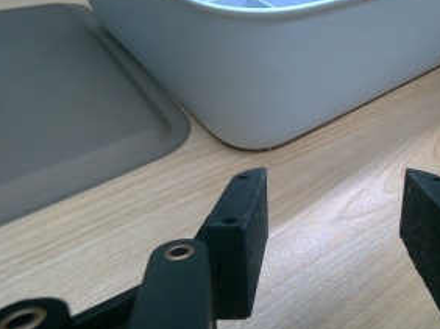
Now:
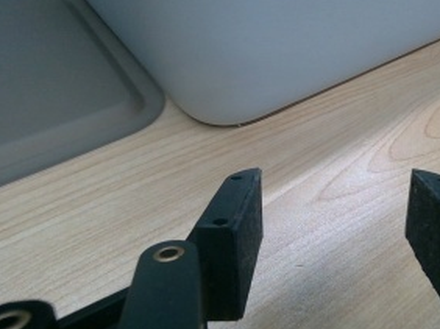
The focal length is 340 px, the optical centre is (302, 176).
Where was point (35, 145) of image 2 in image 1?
[72, 169]
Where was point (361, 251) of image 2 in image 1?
[383, 266]
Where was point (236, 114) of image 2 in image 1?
[260, 139]
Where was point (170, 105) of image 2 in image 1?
[197, 129]
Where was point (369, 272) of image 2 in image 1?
[391, 285]
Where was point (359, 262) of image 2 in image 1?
[382, 277]
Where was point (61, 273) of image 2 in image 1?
[106, 290]
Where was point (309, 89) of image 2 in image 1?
[326, 115]
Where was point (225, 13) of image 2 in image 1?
[259, 50]
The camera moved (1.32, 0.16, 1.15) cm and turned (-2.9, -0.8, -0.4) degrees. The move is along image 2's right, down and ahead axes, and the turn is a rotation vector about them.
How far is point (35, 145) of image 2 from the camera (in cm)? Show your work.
Same point in image 1: (72, 169)
Lens distortion: small
Without the rotation = (72, 169) rotated by (2.9, 0.8, 0.4) degrees = (78, 150)
Shift in x = 78 - 35 = 43 px
Pixels from centre = 78 - 302 = -224 px
Depth = (focal length * move right - pixels from centre * move ahead) / shift = (340 * 1.32 - (-224) * 1.15) / 43 = (448.8 - (-257.6)) / 43 = 706.4 / 43 = 16.4 cm
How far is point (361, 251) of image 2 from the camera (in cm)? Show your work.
Same point in image 1: (383, 266)
Lens distortion: small
Without the rotation = (383, 266) rotated by (2.9, 0.8, 0.4) degrees = (386, 249)
Shift in x = 386 - 361 = 25 px
Pixels from centre = 386 - 302 = 84 px
Depth = (focal length * move right - pixels from centre * move ahead) / shift = (340 * 1.32 - 84 * 1.15) / 25 = (448.8 - 96.6) / 25 = 352.2 / 25 = 14.1 cm
